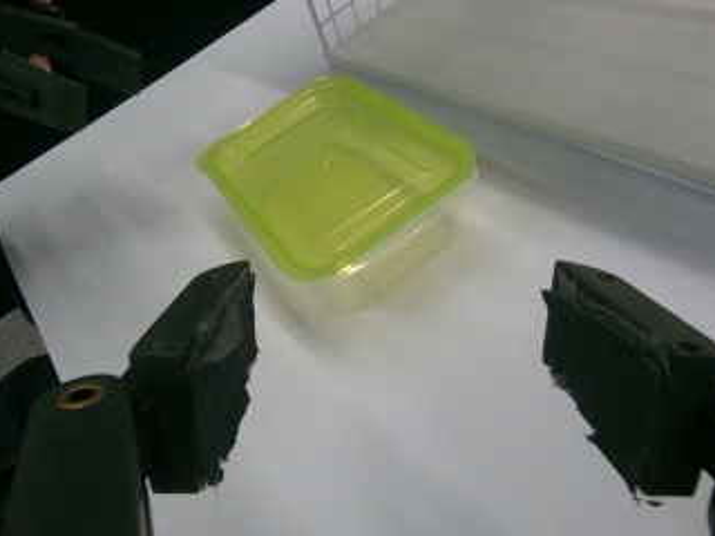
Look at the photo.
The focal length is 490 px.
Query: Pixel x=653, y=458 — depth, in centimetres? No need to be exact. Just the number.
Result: 7
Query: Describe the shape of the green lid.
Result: It is square with rounded corners.
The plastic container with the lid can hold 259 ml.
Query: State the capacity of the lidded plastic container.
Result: The container's capacity is 259 ml.
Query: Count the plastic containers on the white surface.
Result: One container
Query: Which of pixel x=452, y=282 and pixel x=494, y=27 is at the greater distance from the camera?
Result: pixel x=494, y=27
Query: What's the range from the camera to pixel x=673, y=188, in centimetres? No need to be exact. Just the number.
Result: 25
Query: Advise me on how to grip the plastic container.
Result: Grip it gently by its opposite sides so that the thin plastic doesn't get crushed or the lid pop off.
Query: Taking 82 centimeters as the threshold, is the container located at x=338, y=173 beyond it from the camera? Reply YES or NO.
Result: NO.
